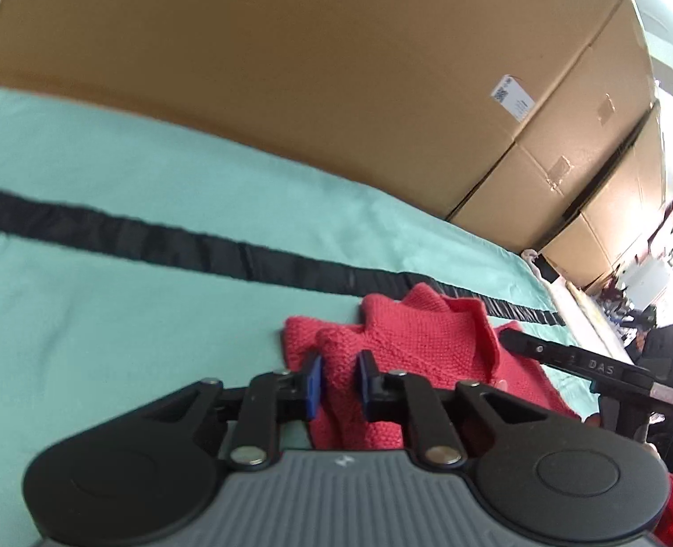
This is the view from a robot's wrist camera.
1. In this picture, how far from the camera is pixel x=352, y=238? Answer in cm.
30.2 cm.
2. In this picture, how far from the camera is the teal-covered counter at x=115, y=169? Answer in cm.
18.8 cm.
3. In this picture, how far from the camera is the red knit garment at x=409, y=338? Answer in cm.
18.3 cm.
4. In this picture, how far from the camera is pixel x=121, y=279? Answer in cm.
14.1 cm.
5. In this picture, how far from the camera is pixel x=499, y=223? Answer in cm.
56.0 cm.
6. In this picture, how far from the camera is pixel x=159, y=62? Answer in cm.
22.8 cm.
